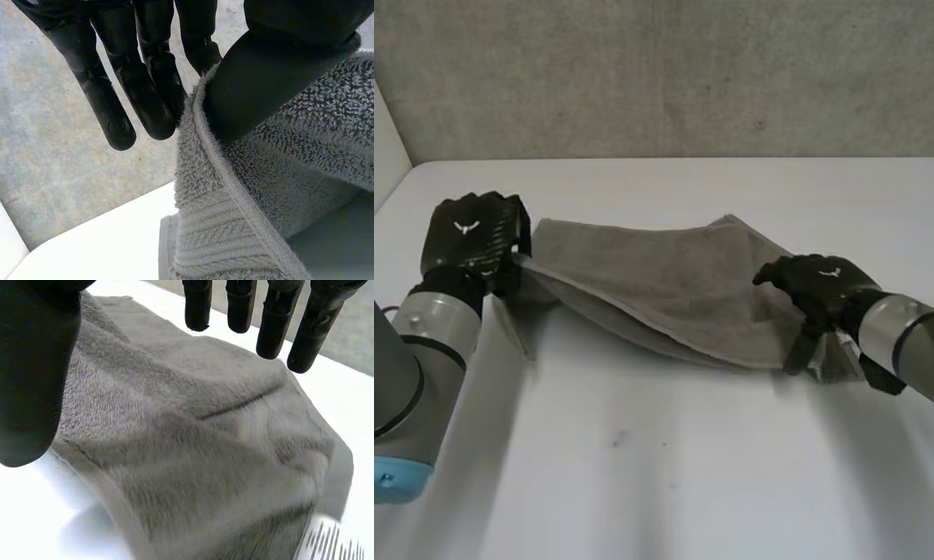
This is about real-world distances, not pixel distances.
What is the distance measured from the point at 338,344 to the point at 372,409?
189mm

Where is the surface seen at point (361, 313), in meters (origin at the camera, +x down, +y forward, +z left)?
(-0.203, 0.533, -0.331)

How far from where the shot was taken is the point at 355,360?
562 mm

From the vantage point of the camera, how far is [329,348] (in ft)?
1.918

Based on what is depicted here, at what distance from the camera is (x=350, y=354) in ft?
1.851

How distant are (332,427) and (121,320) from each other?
1.288ft

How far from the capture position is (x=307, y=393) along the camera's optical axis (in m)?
0.443

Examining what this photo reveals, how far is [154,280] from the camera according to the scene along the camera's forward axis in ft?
2.677

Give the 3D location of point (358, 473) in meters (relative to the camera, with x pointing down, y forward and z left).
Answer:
(0.062, 0.324, -0.200)

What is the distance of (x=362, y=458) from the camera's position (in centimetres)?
34.6

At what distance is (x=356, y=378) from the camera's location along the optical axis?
1.729ft

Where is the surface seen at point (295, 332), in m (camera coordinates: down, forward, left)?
(-0.192, 0.617, -0.237)

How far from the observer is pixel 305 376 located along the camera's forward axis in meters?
0.490

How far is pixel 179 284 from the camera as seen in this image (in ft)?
2.521
